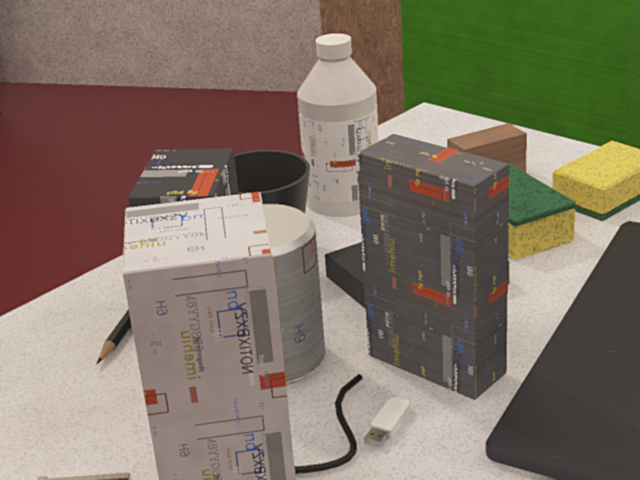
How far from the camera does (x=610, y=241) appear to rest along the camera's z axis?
0.908 metres

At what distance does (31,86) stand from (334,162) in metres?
3.454

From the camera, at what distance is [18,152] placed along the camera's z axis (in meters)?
3.644

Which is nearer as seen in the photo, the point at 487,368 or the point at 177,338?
the point at 177,338

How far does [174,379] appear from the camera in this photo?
1.848 ft

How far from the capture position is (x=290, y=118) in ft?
12.280

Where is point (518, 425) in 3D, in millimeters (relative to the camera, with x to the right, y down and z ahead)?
(126, 117, 703)

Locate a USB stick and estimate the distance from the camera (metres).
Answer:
(387, 421), 0.722 metres

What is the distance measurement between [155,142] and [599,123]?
1.940 meters

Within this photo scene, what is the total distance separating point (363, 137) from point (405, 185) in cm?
26.8

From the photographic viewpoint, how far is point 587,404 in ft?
2.353

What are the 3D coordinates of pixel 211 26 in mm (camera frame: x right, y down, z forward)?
(-384, -756, 3932)

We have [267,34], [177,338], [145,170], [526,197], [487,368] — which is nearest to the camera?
[177,338]

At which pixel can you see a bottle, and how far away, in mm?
(336, 126), 960 mm

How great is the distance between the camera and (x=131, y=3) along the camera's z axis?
3.972 m

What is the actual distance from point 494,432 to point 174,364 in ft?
0.779

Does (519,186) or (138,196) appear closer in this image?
(138,196)

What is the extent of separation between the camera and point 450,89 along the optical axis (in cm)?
221.5

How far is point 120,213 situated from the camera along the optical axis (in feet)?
10.468
